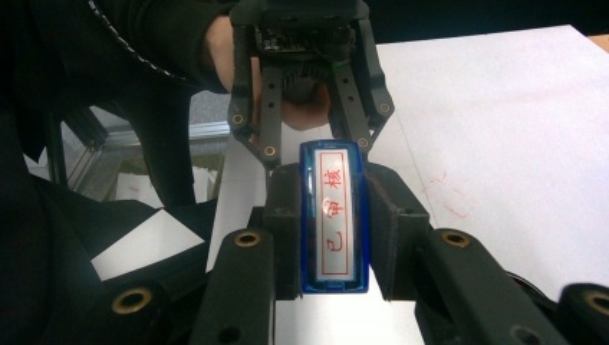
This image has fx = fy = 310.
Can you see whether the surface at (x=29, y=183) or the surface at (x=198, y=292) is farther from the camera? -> the surface at (x=29, y=183)
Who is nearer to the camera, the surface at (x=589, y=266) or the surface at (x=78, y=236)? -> the surface at (x=589, y=266)
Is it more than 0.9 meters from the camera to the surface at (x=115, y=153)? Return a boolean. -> true
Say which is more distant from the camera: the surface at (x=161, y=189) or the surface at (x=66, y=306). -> the surface at (x=161, y=189)
